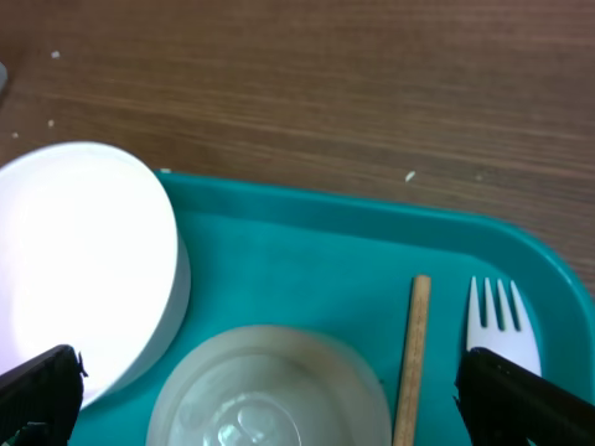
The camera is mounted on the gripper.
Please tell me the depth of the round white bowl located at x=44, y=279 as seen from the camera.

19.8 cm.

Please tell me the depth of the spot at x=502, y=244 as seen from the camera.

17.8 cm.

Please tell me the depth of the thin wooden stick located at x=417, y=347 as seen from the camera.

17.5 cm.

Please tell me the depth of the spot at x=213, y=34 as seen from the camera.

26.7 cm.

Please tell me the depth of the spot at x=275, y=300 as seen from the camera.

19.2 cm.

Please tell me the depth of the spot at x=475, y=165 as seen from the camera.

21.0 cm.

